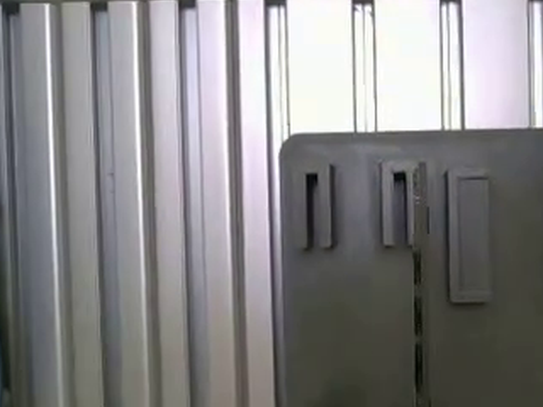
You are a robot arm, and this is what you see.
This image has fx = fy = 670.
### For this image, determine the depth of the flat grey plastic fixture plate seen at (525,338).
approximately 11.0 inches

### Can you tell how far pixel (85,311) is from the camera?
approximately 12.5 inches

### Tell me how far into the scene pixel (289,66) sits, measured from the camera.
approximately 12.1 inches

### Estimate how far from the lens pixel (243,34) is.
approximately 12.3 inches

### In this picture, how far from the camera is pixel (257,75)?
approximately 12.2 inches

